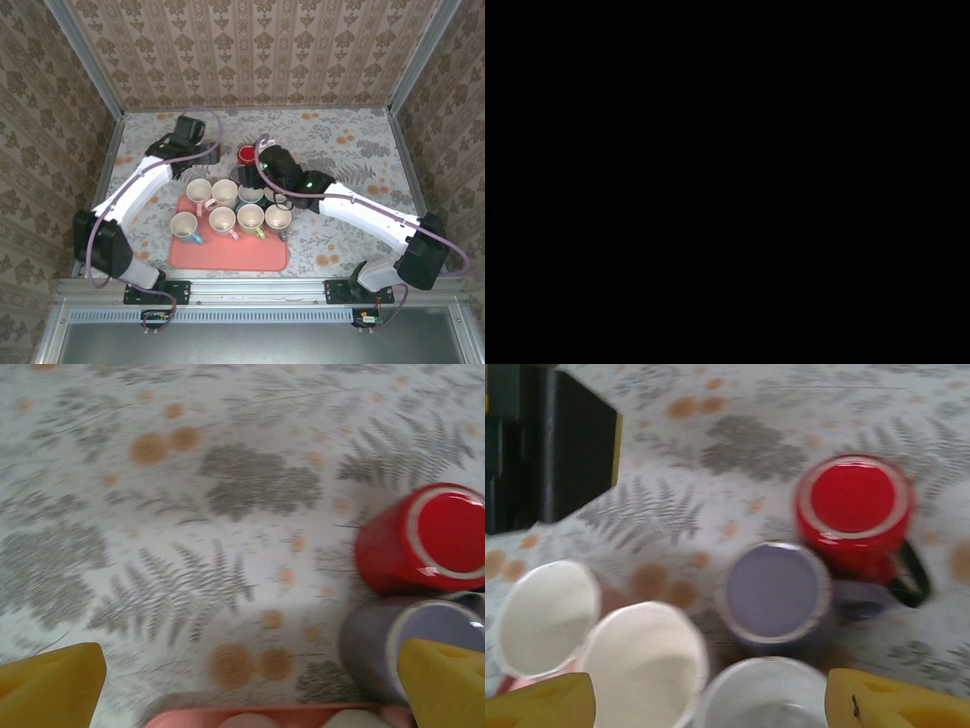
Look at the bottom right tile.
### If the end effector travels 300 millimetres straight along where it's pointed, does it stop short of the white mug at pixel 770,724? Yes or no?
no

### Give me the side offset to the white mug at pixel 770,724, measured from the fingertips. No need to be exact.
0.05 metres right

